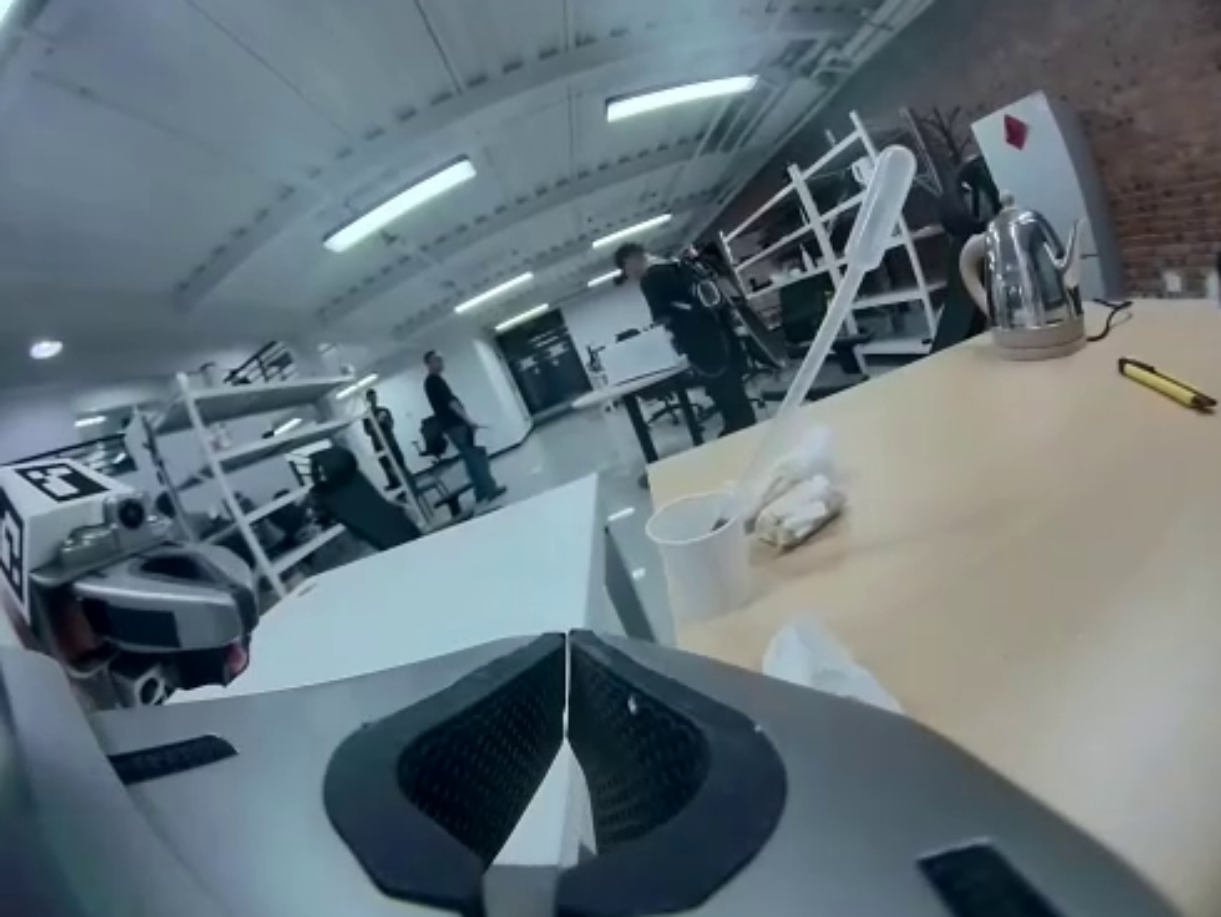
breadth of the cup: 5.9 cm
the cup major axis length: 9.1 cm
